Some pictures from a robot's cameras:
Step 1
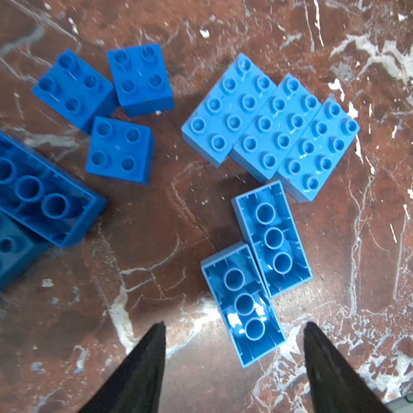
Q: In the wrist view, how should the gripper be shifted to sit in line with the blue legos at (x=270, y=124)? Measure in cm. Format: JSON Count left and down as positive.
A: {"left_cm": -2.5, "down_cm": -6.3}
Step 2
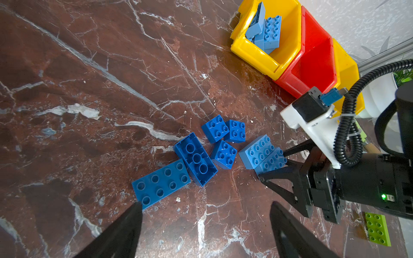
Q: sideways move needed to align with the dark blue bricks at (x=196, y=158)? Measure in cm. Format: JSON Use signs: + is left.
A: {"left_cm": 1.1}
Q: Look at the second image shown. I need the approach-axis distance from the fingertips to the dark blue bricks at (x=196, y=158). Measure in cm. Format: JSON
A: {"estimate_cm": 10.3}
